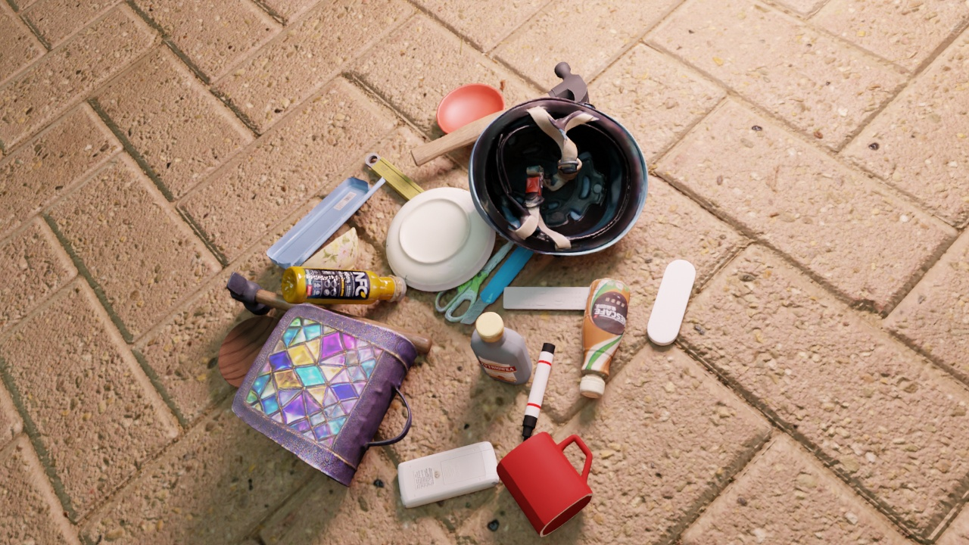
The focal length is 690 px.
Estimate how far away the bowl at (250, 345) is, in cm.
107.3
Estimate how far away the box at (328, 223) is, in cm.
113.0
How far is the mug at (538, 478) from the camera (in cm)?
88.5
